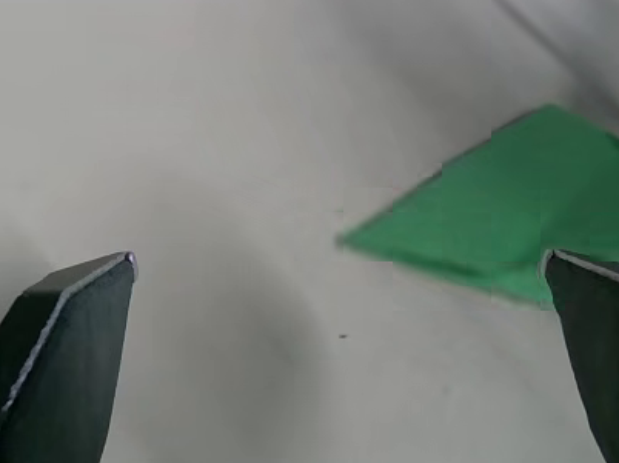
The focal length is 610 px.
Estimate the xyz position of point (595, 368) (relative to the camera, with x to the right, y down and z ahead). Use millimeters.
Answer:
(40, 19, 86)

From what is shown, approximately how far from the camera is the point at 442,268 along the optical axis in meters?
0.184

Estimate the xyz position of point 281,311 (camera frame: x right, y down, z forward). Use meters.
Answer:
(-0.007, 0.020, 0.150)

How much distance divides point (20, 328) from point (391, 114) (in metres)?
0.165

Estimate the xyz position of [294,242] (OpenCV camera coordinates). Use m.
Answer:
(-0.004, 0.003, 0.163)

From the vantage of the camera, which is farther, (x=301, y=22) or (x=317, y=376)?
(x=301, y=22)

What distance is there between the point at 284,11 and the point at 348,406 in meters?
0.142

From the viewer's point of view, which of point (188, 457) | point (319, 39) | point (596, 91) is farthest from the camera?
point (596, 91)

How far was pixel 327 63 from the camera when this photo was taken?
8.36 inches

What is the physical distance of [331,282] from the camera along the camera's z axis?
0.162m

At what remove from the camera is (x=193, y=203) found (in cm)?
15.5

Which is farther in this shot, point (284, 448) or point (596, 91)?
point (596, 91)

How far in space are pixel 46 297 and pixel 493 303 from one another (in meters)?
0.142

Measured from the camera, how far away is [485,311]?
181 millimetres

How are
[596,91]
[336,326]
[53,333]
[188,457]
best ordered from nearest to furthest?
[53,333] < [188,457] < [336,326] < [596,91]

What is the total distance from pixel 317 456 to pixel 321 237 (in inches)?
2.33

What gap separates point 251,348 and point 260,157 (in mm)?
59

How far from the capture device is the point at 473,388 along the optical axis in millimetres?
164

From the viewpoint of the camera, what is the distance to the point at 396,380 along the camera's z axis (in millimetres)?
154

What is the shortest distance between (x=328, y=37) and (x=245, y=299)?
0.380 feet

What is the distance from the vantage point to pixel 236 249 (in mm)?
153

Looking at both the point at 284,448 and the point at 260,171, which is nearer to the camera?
the point at 284,448

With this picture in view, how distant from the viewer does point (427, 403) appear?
0.155 meters
